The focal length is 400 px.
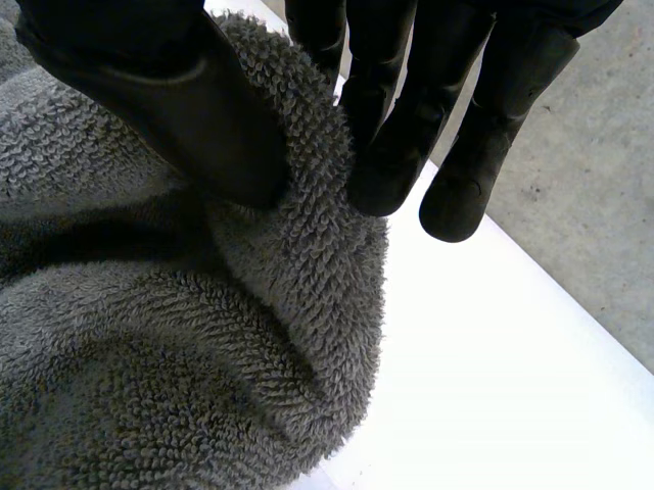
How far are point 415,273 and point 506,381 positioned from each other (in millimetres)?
146

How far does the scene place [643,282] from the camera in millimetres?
548

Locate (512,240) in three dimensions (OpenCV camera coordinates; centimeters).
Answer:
(29.6, -0.2, 62.9)

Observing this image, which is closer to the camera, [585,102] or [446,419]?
[446,419]

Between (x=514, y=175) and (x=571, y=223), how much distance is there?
10.6cm

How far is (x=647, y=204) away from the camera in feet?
1.74

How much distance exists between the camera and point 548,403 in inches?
16.67

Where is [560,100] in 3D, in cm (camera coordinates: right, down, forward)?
(33.2, -19.8, 55.9)

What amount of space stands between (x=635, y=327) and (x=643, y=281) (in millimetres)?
69

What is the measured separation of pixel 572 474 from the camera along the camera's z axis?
373 mm

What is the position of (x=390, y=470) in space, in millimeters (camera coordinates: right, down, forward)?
(52, 176, 307)

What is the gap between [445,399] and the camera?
1.211 ft

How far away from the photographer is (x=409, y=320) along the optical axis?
41.3 centimetres

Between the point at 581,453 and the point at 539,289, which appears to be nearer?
the point at 581,453

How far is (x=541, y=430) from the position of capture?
0.40 meters

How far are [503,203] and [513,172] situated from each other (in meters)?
0.05

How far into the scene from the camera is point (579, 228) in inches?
22.70

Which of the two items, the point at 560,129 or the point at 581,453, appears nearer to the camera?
the point at 581,453

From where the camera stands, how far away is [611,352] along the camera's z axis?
54.5 centimetres

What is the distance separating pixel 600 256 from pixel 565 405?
24.8cm

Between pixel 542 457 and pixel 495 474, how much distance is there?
66 mm
